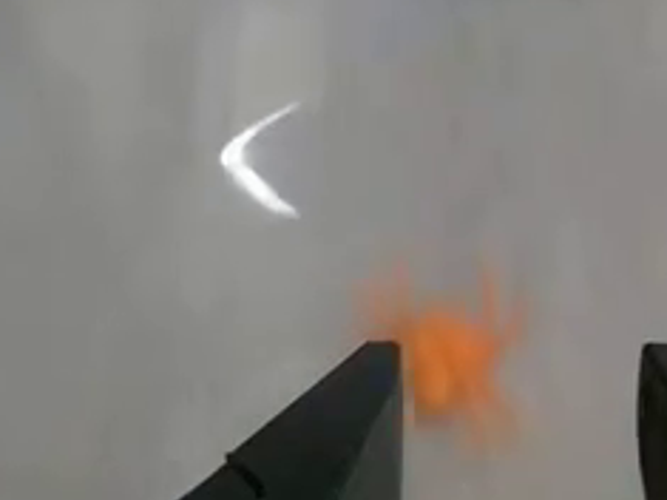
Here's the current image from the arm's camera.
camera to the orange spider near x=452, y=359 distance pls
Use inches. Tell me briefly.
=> The camera is 5.8 in from the orange spider near x=452, y=359.
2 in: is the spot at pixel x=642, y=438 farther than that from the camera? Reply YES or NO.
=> YES.
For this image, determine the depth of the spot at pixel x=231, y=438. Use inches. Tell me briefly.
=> Its depth is about 5.6 in.
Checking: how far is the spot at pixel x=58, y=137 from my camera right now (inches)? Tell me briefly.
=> The camera is 6.9 in from the spot at pixel x=58, y=137.
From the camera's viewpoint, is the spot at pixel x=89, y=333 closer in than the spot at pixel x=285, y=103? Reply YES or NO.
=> YES.
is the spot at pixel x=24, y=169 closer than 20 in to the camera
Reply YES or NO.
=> YES.
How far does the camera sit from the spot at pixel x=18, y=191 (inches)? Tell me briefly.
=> Maybe 6.7 in.
